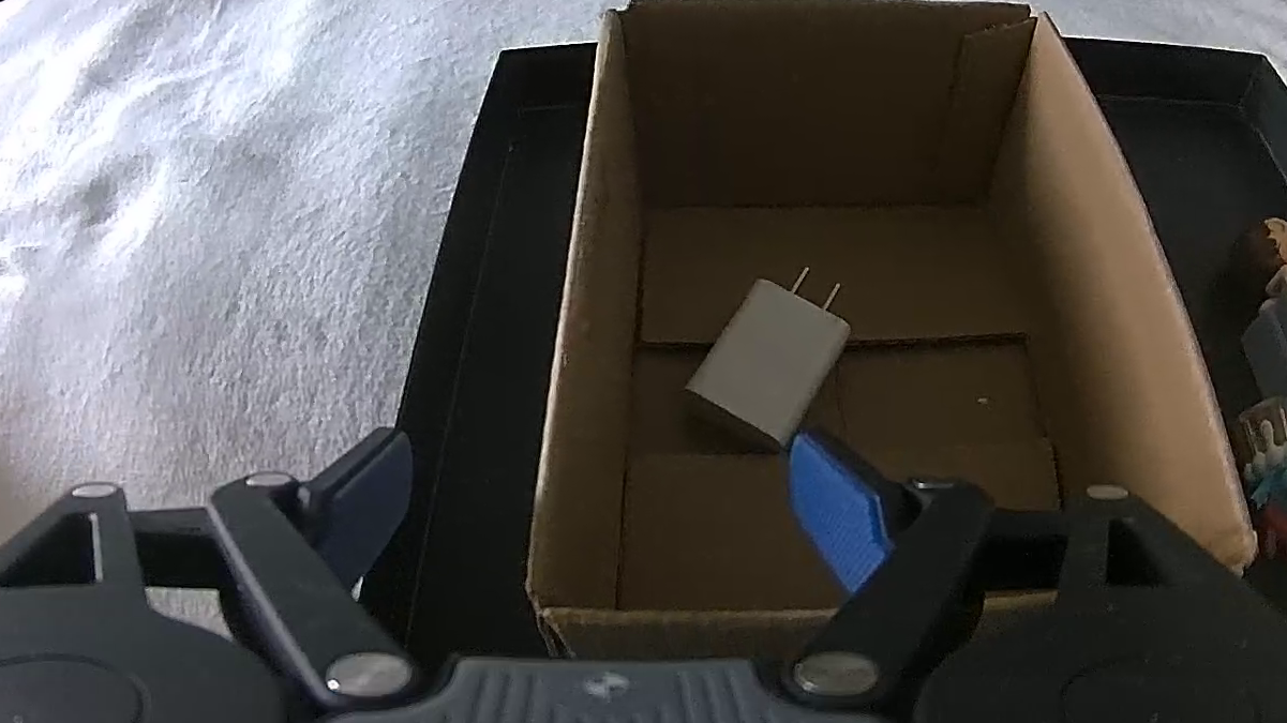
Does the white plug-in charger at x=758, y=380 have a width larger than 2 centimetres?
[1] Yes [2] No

[1] Yes

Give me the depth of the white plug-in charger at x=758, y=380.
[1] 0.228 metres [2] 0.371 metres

[1] 0.228 metres

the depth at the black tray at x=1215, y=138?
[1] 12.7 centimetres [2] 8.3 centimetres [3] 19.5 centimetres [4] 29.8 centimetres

[4] 29.8 centimetres

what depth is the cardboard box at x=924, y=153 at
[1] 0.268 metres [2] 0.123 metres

[1] 0.268 metres

